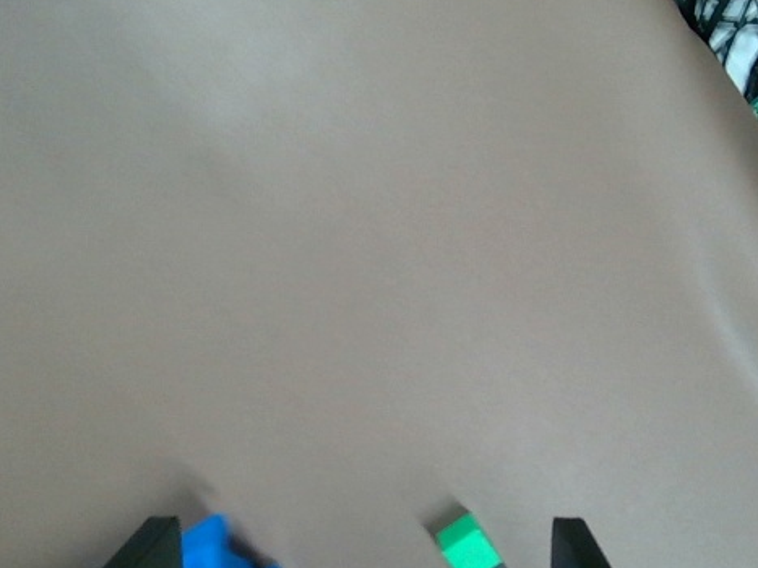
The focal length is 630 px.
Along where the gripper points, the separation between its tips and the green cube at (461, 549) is 0.353 meters.
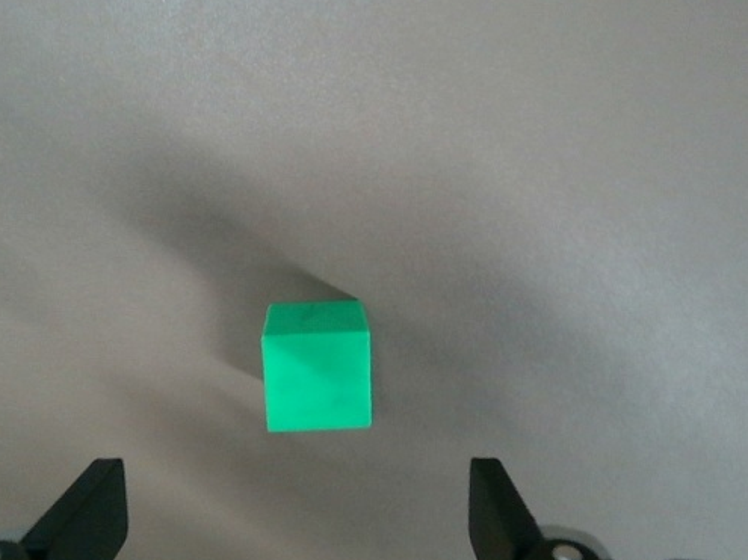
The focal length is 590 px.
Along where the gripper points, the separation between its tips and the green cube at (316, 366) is 0.017 meters.
